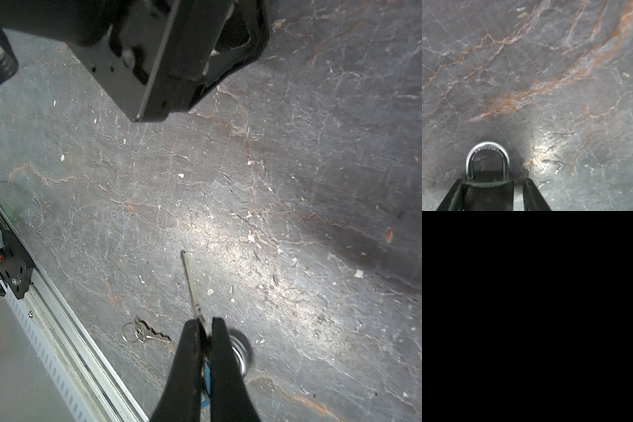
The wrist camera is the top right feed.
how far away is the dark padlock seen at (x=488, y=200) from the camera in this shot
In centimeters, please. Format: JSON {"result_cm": 8.0}
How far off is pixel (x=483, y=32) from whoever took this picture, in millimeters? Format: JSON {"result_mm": 72}
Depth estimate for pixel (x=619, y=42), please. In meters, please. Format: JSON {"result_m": 0.091}
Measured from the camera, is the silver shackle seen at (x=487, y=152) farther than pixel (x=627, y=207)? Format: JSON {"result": false}
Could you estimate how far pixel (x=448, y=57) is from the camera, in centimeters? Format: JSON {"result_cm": 7.0}
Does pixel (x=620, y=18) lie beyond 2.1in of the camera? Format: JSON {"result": true}
